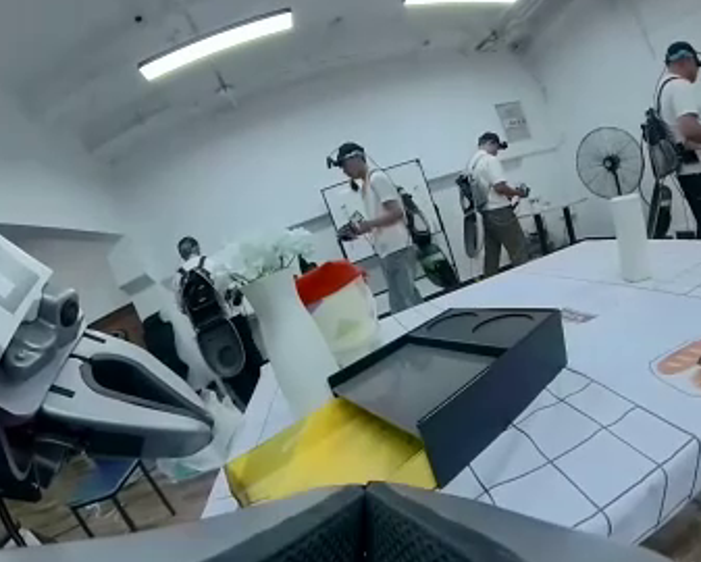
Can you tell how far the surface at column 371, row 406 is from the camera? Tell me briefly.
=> The surface at column 371, row 406 sits 32.9cm from the camera.
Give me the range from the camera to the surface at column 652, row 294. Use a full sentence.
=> The z-distance from the camera to the surface at column 652, row 294 is 42.5cm.
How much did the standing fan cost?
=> Can't tell from the photo
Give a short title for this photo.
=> Gripper at a cluttered table
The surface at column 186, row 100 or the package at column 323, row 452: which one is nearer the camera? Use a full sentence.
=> Comparing the surface at column 186, row 100 with the package at column 323, row 452, the nearer to the camera is the package at column 323, row 452.
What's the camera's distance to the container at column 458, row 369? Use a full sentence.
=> From where the picture was taken, the container at column 458, row 369 is about 33.6cm away.
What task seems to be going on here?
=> A gripper seems to be handling or sorting items on a table.
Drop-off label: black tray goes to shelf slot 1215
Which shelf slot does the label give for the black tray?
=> The label gives shelf slot 1215.
